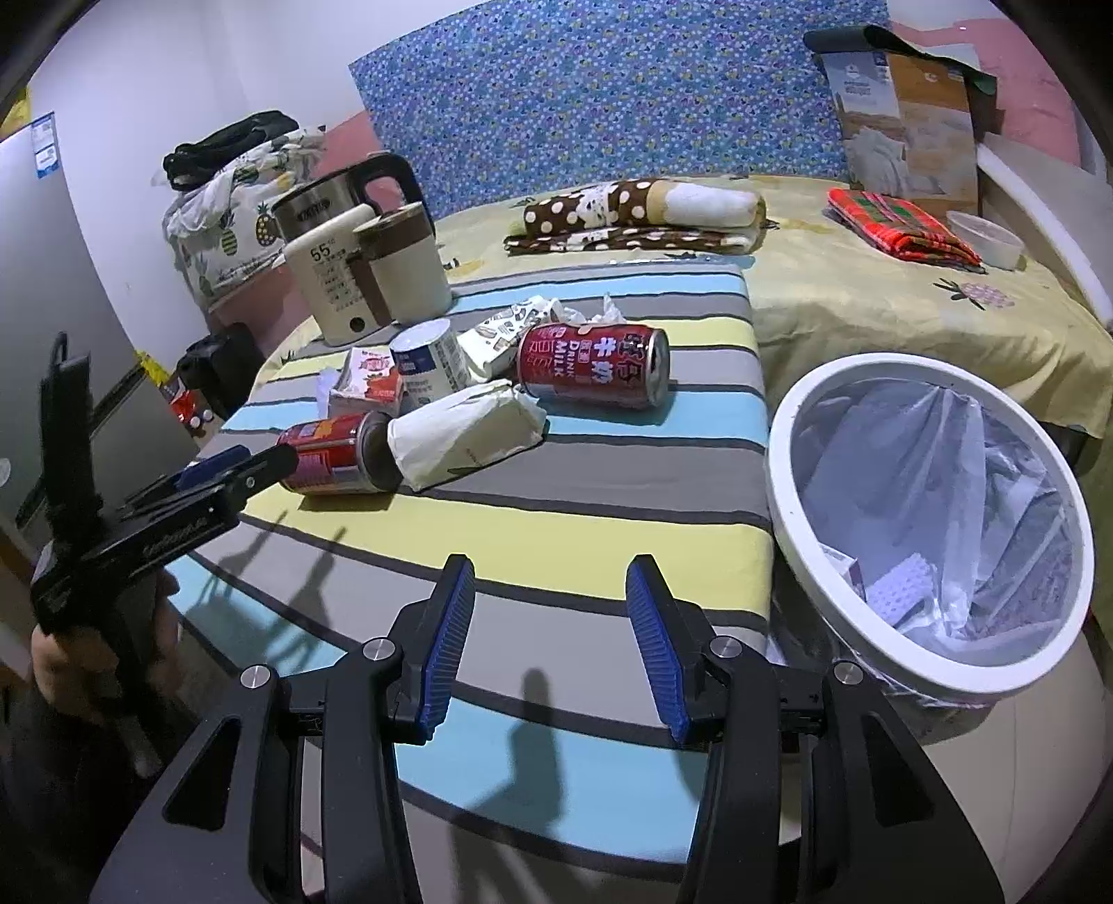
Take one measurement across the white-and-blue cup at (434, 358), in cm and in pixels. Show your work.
Actual span ≈ 4.6 cm
Edges: (399, 372), (460, 349)
Span in the image = √((460 - 399)² + (372 - 349)²) = 65 px
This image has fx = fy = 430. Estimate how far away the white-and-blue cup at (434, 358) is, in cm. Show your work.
Distance = focal length × actual span / span in the image = 430 × 4.6 / 65 = 30.4 cm
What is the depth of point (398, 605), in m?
0.20
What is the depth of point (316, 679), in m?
0.07
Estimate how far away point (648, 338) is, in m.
0.23
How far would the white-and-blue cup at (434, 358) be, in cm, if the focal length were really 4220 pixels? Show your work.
Distance = focal length × actual span / span in the image = 4220 × 4.6 / 65 = 298.6 cm
